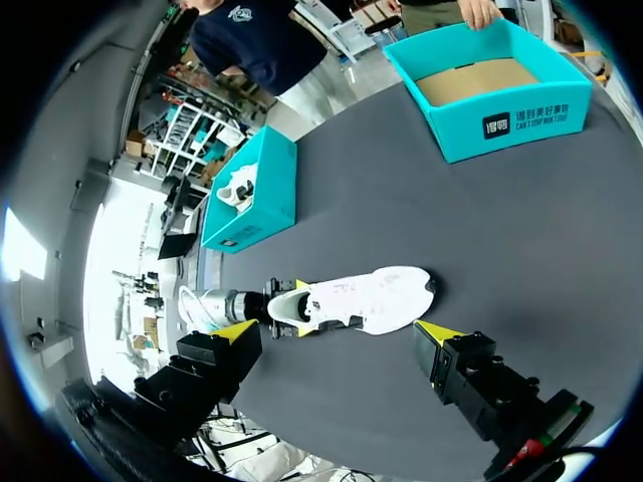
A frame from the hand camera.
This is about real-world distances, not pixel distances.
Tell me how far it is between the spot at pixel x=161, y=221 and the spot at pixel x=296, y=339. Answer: 442.3 centimetres
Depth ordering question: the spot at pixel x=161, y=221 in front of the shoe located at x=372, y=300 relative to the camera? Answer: Nope
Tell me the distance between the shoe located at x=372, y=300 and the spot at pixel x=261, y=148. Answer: 48.1 centimetres
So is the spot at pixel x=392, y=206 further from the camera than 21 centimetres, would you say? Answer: Yep
